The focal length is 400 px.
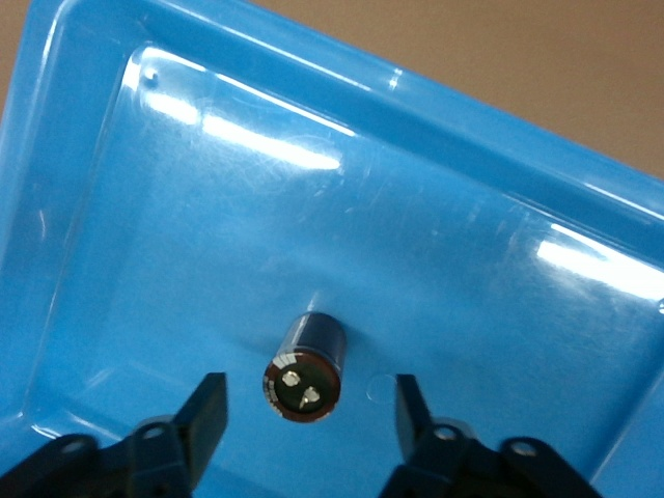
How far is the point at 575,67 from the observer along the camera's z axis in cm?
16.9

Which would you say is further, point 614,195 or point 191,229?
point 191,229

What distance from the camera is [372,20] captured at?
0.565 ft

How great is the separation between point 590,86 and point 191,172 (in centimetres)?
18.1

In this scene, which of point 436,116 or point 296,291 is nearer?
point 436,116

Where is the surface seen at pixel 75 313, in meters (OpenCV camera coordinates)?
(-0.135, 0.031, 0.207)

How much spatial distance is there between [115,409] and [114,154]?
13.5 cm

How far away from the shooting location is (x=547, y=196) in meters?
0.169

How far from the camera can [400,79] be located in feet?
0.488

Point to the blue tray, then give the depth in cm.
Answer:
[467, 238], 18.5 cm

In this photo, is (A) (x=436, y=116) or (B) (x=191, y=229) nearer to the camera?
(A) (x=436, y=116)

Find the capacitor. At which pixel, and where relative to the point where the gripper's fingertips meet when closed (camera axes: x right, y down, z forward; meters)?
(304,365), offset (-0.001, -0.020, -0.013)

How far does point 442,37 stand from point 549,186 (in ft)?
0.254

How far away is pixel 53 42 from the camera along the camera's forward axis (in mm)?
157

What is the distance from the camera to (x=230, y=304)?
200 mm

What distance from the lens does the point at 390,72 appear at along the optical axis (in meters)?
0.149

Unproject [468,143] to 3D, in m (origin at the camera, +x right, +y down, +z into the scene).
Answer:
(0.051, -0.042, 0.154)

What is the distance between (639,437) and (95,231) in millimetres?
279

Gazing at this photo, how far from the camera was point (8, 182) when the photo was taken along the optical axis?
171 mm
